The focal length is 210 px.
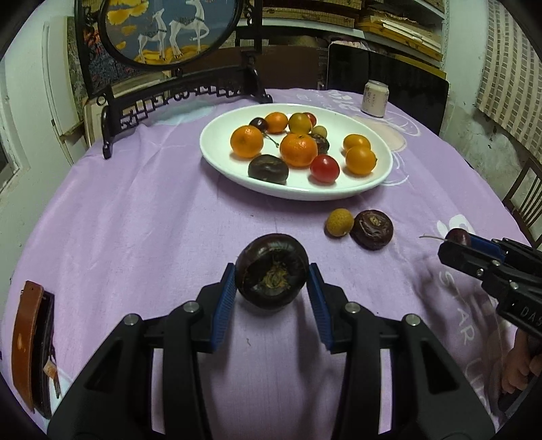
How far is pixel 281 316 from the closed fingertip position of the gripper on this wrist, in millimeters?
38

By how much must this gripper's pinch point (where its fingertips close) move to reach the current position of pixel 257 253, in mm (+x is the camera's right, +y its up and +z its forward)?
(-7, 15, -24)

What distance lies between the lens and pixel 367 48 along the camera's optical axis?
86.5 cm

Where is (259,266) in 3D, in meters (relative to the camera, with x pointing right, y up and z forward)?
(-0.006, -0.027, 0.106)

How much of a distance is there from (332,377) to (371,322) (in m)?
0.075

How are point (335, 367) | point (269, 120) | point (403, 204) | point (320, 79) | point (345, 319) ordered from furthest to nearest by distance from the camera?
point (320, 79) > point (269, 120) > point (403, 204) > point (335, 367) > point (345, 319)

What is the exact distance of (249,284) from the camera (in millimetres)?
106

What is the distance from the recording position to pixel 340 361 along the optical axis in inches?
4.30

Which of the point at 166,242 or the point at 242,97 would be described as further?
the point at 242,97

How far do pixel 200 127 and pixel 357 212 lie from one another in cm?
31.7

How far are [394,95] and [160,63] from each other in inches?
49.57

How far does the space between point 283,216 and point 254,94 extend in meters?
0.399

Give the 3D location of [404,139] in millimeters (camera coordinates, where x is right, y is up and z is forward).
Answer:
(276, 155, 344)

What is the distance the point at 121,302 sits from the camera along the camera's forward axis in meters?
0.127

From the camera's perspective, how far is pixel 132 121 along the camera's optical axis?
0.353 m

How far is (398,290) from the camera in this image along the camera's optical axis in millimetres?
143

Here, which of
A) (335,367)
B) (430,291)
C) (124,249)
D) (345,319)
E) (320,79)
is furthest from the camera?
(320,79)

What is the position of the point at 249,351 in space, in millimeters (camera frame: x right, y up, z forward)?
(-14, -90, 116)

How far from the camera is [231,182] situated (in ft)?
0.746

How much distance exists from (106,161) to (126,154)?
0.152 ft

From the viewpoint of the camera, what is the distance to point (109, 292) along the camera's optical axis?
0.429ft

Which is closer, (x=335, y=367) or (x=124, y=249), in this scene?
(x=335, y=367)

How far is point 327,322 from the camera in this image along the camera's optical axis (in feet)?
0.242

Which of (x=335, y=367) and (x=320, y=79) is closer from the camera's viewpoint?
(x=335, y=367)

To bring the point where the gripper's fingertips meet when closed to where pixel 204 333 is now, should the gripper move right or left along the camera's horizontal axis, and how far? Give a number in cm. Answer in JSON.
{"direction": "left", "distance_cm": 2.5}

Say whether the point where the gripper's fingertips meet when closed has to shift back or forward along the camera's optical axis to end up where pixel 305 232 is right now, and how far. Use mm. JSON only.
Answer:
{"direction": "forward", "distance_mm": 57}

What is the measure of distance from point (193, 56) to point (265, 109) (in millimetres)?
215
